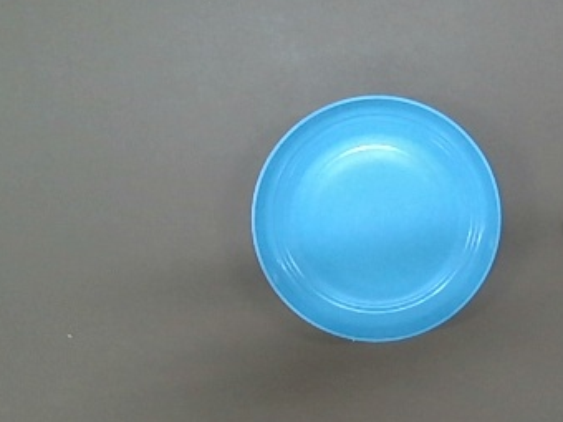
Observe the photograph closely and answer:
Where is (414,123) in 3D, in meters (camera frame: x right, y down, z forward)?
(0.106, -0.070, 0.502)

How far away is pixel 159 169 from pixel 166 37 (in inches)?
4.19

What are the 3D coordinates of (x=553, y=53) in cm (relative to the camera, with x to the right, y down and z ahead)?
(22.0, -12.8, 49.6)

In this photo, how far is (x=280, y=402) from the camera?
55.8 centimetres

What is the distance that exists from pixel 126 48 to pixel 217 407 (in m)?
0.309

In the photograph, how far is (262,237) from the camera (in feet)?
1.702

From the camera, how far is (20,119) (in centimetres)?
54.9

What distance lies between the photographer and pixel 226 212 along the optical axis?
541 millimetres

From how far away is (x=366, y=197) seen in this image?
1.706 ft

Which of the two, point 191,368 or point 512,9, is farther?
point 191,368

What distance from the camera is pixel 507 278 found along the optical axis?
0.523 m

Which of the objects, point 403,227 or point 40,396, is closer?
point 403,227

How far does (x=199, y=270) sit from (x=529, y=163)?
288mm

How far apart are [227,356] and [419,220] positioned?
200 millimetres

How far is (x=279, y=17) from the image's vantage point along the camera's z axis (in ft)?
1.694

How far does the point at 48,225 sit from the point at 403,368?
32.0 cm

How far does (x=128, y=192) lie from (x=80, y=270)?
78mm

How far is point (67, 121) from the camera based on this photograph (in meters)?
0.545

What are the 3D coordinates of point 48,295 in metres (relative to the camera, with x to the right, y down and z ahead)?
(-0.193, 0.071, 0.566)

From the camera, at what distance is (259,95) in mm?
526
